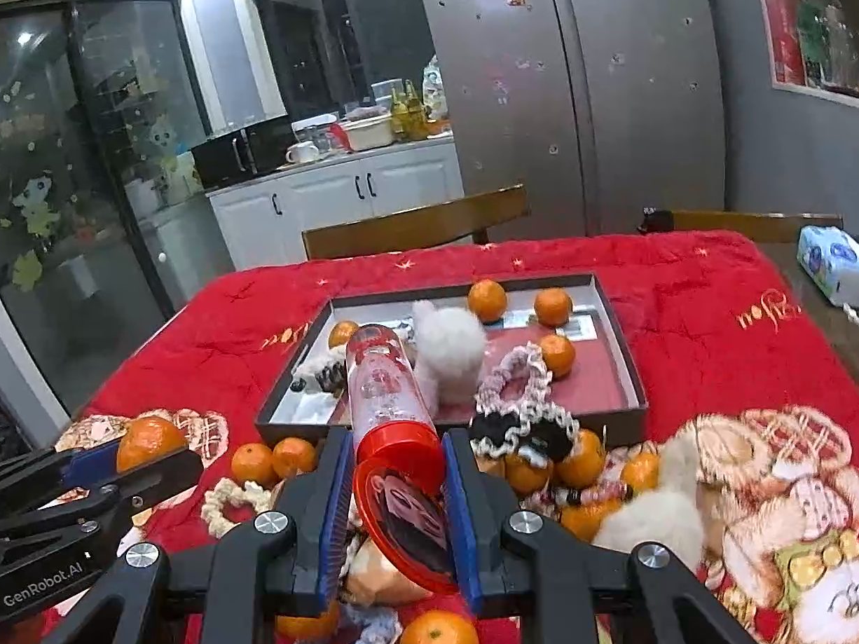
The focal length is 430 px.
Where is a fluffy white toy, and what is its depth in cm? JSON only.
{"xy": [450, 336], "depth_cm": 33.1}
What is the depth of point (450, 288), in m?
0.481
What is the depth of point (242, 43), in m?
1.904
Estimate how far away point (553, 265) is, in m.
0.550
